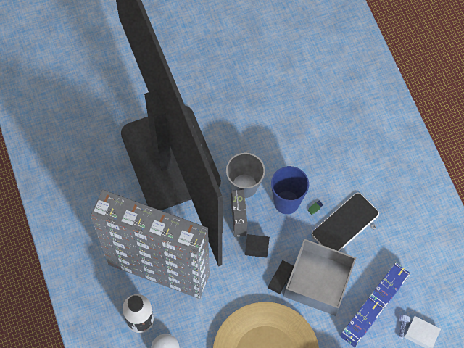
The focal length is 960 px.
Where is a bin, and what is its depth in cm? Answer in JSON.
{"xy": [320, 277], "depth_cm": 202.0}
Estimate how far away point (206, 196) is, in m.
1.703
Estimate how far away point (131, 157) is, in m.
2.112
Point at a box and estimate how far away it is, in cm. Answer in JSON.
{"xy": [152, 243], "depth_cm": 176.2}
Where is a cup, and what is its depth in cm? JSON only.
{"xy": [245, 172], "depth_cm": 210.1}
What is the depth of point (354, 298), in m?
2.006
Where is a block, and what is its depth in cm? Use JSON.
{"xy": [257, 246], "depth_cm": 200.7}
